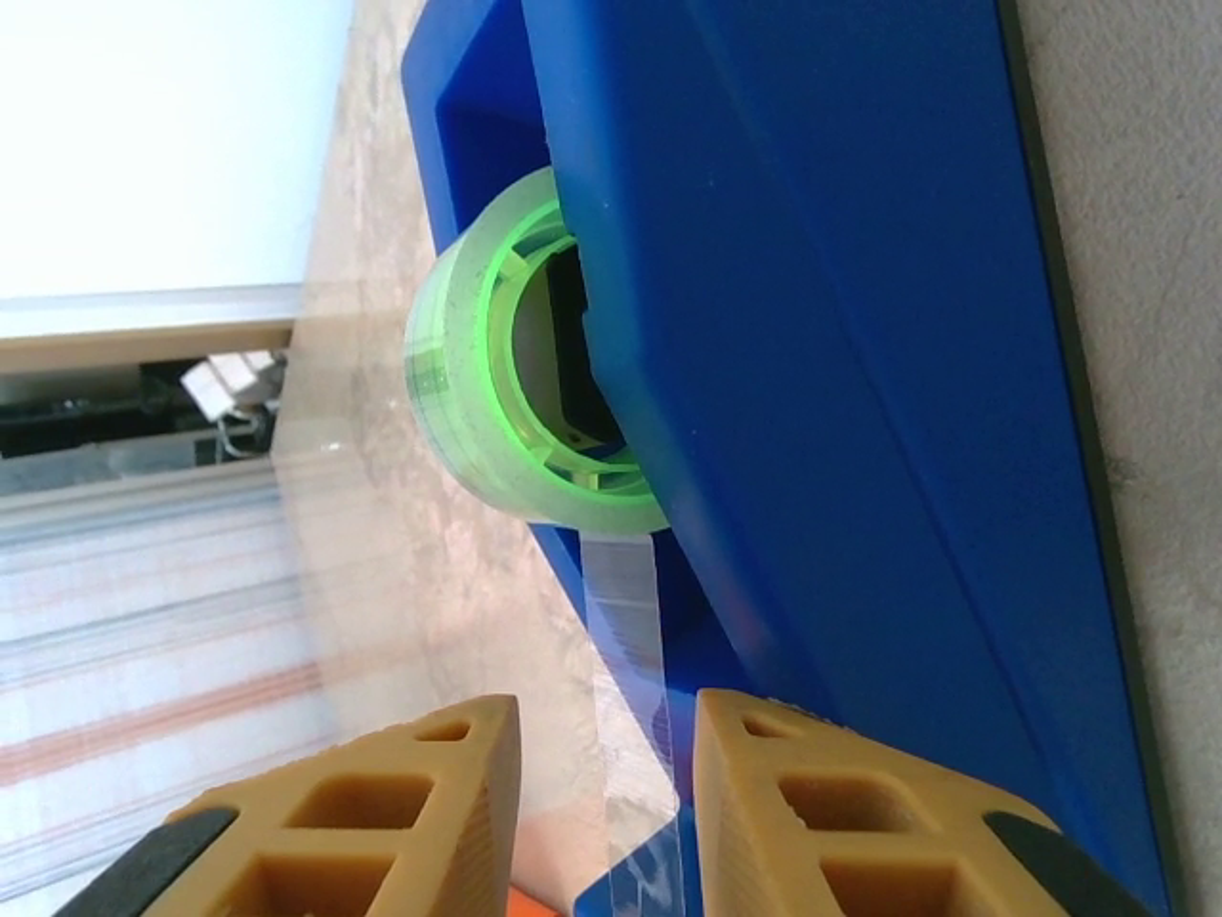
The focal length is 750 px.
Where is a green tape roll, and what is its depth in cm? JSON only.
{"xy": [482, 363], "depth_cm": 7.7}
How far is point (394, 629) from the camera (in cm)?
48.8
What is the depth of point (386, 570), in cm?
47.7
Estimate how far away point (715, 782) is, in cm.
7.9
